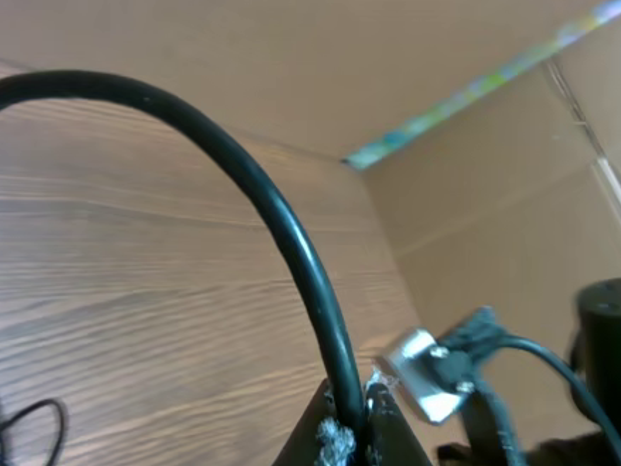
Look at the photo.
Distance of the spot at pixel (340, 7) from the lens? 575 mm
Distance of the spot at pixel (444, 371) from the lens? 204 mm
Distance of the spot at pixel (430, 211) from the lens? 947 mm
Distance of the spot at pixel (236, 376) from the lens? 539 mm
Distance of the spot at pixel (534, 323) from the lens? 808 mm
Distance of the spot at pixel (75, 337) from the lens? 428 mm
